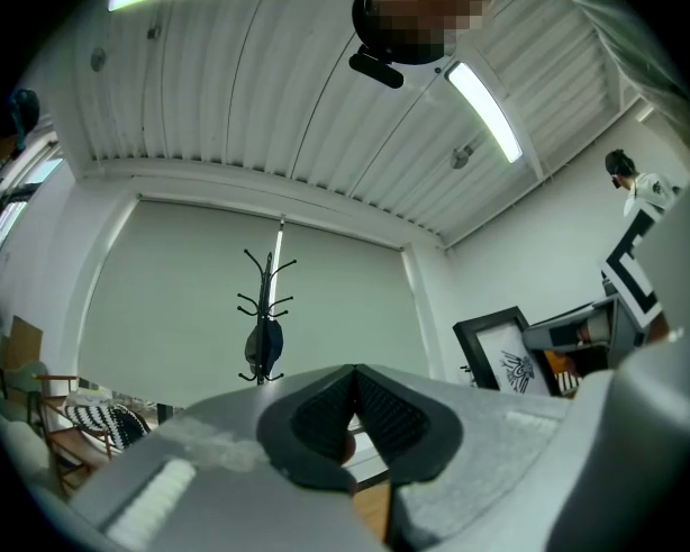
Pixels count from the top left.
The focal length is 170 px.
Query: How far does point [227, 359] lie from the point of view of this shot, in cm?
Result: Depth: 103.0 cm.
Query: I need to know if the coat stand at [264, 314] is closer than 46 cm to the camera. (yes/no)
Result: no
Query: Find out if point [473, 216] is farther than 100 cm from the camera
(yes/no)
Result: yes
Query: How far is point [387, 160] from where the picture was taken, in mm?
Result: 1573 mm.
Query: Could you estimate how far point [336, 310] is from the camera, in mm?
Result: Point [336, 310] sits about 1601 mm away.
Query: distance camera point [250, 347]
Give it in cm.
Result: It's roughly 78.0 cm from the lens.
